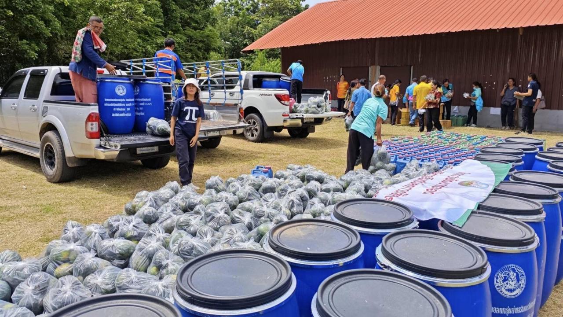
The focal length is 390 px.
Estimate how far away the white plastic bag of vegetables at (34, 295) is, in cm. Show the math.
Opposite edges: (44, 272), (26, 308)
Physical size ≈ 25.4 cm
Size in pixels = sqrt((44 - 26)^2 + (308 - 272)^2) = 40 px
Distance from the camera = focal length * physical size / size in pixels = 390 * 25.4 / 40 = 247.7 cm
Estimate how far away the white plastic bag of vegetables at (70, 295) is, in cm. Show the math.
Opposite edges: (43, 308), (89, 290)
Physical size ≈ 29.2 cm
Size in pixels = sqrt((89 - 43)^2 + (308 - 290)^2) = 49 px
Distance from the camera = focal length * physical size / size in pixels = 390 * 29.2 / 49 = 232.4 cm
